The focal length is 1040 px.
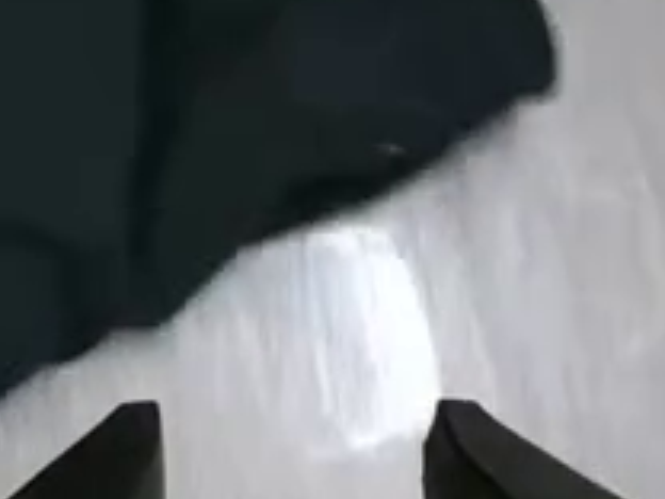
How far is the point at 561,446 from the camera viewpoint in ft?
1.43

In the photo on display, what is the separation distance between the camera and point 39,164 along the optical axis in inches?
16.22

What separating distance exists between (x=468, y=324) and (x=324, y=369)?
0.208 ft

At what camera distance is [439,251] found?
1.467 ft

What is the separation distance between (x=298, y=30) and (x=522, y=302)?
0.482 ft

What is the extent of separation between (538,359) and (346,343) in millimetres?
80

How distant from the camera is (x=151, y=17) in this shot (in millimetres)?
434

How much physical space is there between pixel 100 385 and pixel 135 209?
0.239 ft

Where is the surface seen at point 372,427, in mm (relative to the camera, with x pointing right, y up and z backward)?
(15, -72, -425)

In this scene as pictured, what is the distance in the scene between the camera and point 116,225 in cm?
41.2

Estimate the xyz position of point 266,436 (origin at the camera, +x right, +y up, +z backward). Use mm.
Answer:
(-28, -76, -417)

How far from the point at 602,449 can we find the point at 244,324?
15.5 centimetres

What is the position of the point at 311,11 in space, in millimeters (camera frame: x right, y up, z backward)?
(-10, 99, -434)

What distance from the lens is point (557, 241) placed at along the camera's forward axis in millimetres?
456

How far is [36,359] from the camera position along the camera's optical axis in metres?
0.40

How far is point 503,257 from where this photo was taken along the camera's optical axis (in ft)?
1.48

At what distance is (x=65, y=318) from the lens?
40.5 cm

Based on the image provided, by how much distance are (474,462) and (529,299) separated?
36.4cm
